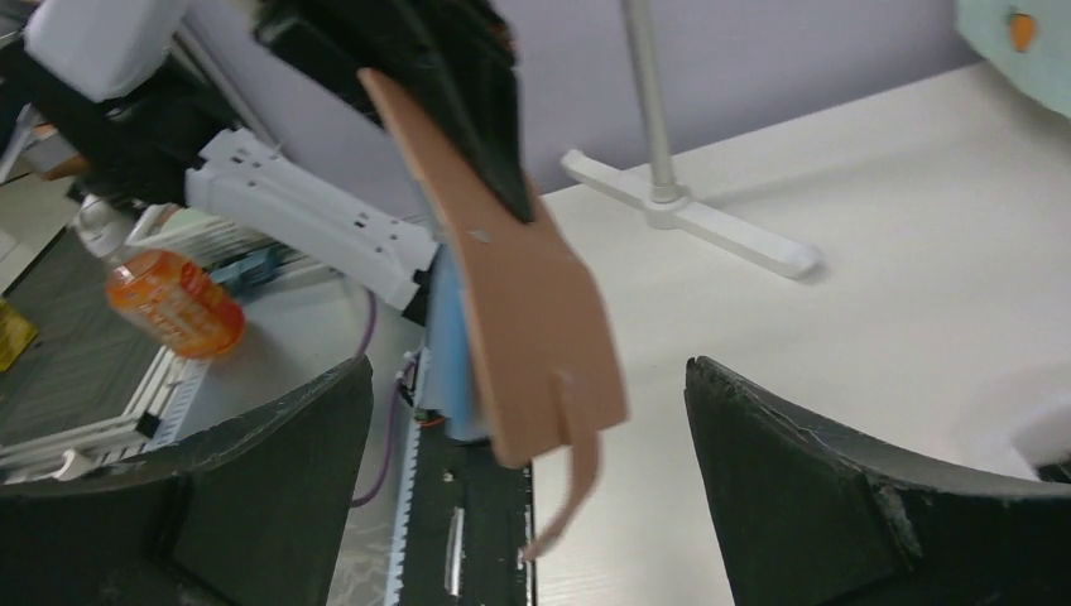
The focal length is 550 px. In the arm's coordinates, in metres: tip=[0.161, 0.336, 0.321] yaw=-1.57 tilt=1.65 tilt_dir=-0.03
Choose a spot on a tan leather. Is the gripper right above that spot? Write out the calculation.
Tan leather: pixel (544, 356)
Spot straight below the gripper: (575, 454)
Gap right in the image ≈ -0.004 m
Gap up in the image ≈ 0.029 m
Image right, in the arm's axes = (cos(yaw), sin(yaw)) = (cos(-1.57), sin(-1.57)) = (0.001, -1.000)
Image up, in the arm's axes = (-sin(yaw), cos(yaw)) = (1.000, 0.001)
Move = gap right · image right + gap up · image up = -0.004 · (0.001, -1.000) + 0.029 · (1.000, 0.001) = (0.029, 0.004) m
Goal = tip + move = (0.161, 0.336) + (0.029, 0.004) = (0.190, 0.340) m
Distance to move = √(0.029² + 0.004²) = 0.029 m
Lined up (within 0.02 m)? 0.029 ≥ 0.02, so no
